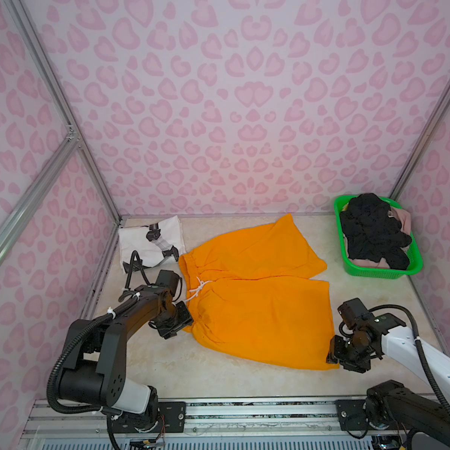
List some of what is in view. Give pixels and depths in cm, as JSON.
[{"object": "black garment in basket", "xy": [372, 234], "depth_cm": 102.0}, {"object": "pink beige garment", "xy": [404, 217], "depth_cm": 105.5}]
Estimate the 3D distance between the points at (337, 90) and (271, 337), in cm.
80.6
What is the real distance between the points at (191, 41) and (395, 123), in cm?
70.6
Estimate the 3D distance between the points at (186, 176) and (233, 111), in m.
0.318
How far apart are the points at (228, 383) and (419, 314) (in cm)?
67.2
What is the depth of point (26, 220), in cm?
70.7
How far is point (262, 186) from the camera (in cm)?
116.0
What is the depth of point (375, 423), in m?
0.680
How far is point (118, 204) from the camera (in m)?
1.218
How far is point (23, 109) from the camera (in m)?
0.746
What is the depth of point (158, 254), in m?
1.065
